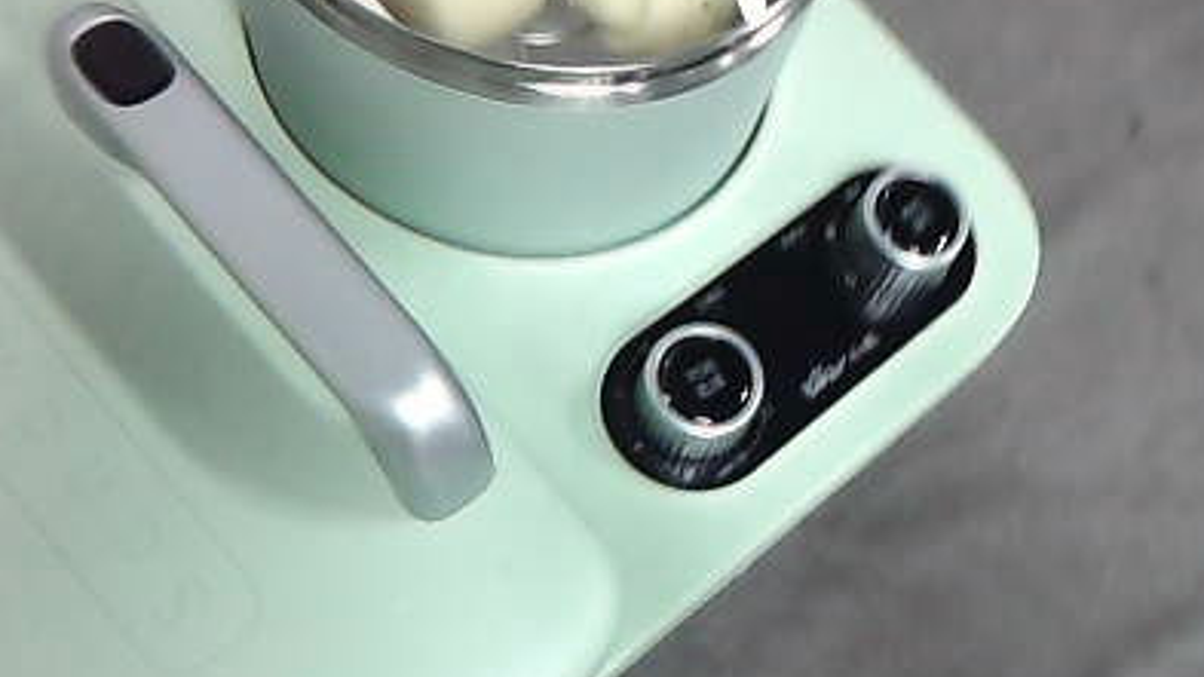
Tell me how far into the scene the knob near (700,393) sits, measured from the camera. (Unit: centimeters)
about 37.2 cm

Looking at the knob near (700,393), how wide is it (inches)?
about 1.3 in

